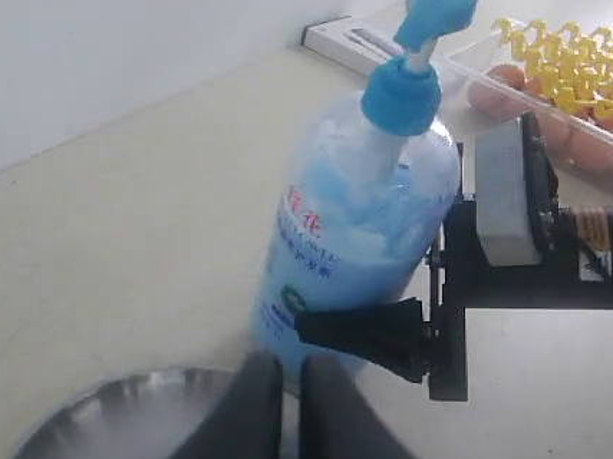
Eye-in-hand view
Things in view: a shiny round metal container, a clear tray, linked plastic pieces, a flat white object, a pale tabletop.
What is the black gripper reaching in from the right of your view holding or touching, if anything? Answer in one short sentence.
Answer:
It is gripping a blue and clear pump bottle.
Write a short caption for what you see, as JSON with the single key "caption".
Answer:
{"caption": "A black gripper tilts a blue pump bottle above a pale table, near a shiny round metal container and a clear tray."}
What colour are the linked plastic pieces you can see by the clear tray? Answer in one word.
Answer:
Yellow
Now determine: the point at (91, 446) or point (289, 383), which is farther from the camera?
Answer:
the point at (91, 446)
For this image, determine the depth of point (609, 172).
Answer:
around 74.4 cm
Looking at this photo, what's the depth of the flat white box at (348, 38)?
Answer:
around 89.4 cm
Report the depth value at point (401, 396).
Answer:
around 44.3 cm
